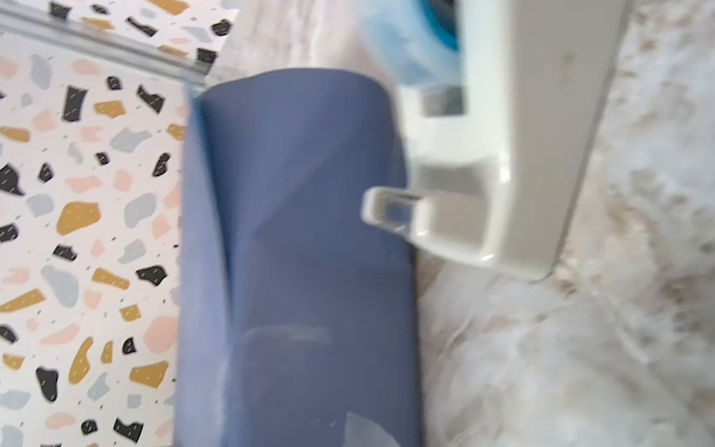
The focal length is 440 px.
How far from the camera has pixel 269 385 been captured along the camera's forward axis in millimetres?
144

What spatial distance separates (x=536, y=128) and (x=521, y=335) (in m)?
0.060

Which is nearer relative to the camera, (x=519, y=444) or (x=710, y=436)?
(x=710, y=436)

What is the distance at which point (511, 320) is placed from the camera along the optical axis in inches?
5.42

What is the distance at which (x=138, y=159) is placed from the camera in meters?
0.778

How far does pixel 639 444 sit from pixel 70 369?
79.7 cm

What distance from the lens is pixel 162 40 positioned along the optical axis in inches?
29.90

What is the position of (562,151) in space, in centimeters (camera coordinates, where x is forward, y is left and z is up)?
(11.6, -5.6, 1.8)

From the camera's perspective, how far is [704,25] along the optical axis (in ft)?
0.323

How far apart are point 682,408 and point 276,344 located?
0.383 feet

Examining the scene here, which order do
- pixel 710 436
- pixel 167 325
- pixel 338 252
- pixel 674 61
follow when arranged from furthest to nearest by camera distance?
pixel 167 325 > pixel 338 252 > pixel 674 61 > pixel 710 436

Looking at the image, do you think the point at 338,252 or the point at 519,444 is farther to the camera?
the point at 338,252

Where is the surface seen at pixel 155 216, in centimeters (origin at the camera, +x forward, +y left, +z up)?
(77.7, 32.7, 0.6)

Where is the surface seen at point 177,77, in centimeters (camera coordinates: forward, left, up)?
(80.8, 29.5, 22.2)

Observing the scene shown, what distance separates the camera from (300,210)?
0.164 m

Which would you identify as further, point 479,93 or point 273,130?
point 273,130

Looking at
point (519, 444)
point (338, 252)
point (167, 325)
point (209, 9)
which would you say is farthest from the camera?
point (167, 325)

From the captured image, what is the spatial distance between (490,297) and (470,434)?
1.84 inches

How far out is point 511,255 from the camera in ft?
0.386

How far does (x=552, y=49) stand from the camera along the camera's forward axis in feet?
0.358

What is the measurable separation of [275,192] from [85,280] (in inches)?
26.97

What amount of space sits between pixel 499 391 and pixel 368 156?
98mm

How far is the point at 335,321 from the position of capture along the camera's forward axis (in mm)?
158
